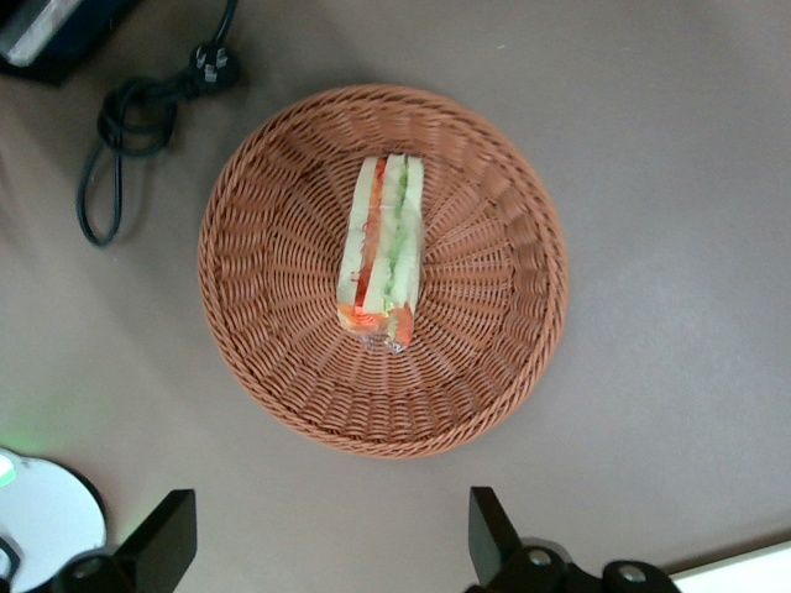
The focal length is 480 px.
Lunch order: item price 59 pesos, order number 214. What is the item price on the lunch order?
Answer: 59 pesos
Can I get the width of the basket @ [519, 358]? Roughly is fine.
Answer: approximately 290 mm
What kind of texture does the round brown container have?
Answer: It has a woven wicker texture that spreads out from the centre.
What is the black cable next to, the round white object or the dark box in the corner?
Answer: The dark box
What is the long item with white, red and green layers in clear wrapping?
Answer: A sandwich
